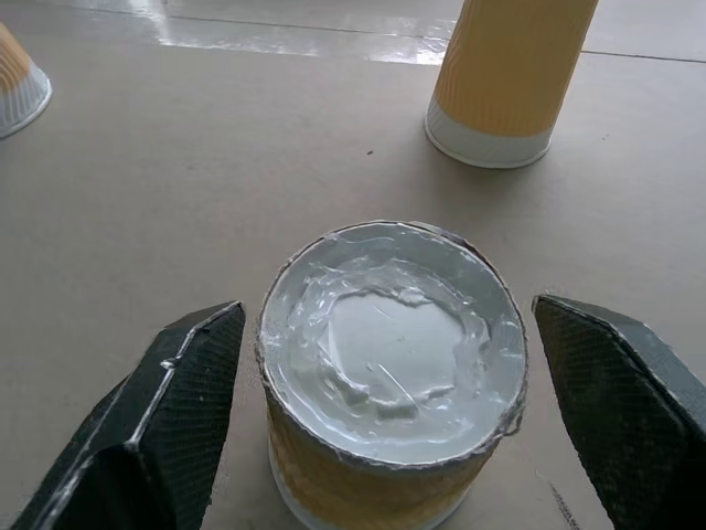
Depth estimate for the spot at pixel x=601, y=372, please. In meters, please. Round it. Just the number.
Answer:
0.07
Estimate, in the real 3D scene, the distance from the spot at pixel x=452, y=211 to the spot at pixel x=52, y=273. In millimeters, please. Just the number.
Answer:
171
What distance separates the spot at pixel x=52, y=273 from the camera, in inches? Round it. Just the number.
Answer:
7
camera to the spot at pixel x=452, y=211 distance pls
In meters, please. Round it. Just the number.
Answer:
0.20
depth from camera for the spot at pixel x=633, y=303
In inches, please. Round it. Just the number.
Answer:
7
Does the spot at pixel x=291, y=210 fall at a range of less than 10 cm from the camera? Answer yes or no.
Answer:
No
